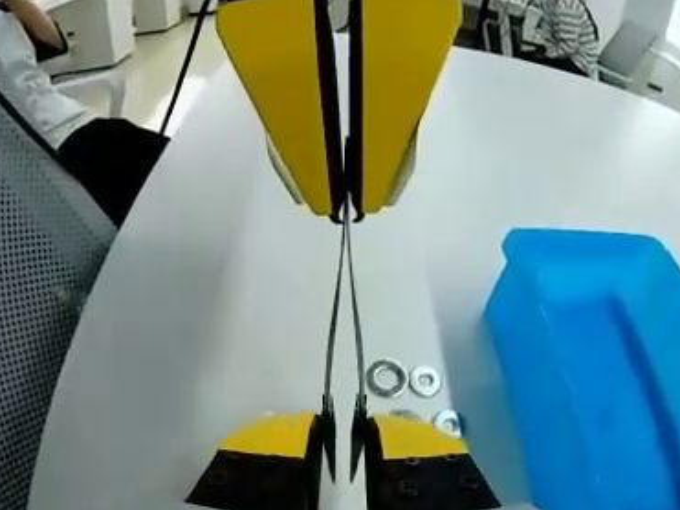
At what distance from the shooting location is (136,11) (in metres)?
2.966

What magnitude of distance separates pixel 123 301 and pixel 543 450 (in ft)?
0.710

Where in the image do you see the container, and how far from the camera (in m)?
[620,380], 0.168 m

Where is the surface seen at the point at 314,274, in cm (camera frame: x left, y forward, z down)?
(1.4, 21.4, 1.1)

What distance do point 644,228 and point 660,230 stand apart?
27 millimetres

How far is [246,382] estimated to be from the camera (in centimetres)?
16.5

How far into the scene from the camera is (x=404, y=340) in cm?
18.8

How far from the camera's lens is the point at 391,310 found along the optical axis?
0.656ft

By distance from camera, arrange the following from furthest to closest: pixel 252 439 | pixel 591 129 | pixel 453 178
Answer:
pixel 591 129 > pixel 453 178 > pixel 252 439

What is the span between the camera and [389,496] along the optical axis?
0.071m

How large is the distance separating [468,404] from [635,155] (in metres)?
0.442

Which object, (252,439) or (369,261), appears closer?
(252,439)

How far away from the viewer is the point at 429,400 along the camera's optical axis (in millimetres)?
165

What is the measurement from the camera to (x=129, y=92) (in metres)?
2.125

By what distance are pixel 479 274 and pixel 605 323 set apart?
0.090m

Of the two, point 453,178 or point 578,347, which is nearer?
point 578,347

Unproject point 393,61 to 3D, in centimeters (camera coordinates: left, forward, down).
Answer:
(-1.0, 6.7, -3.7)

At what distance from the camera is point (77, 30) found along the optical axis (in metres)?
2.259
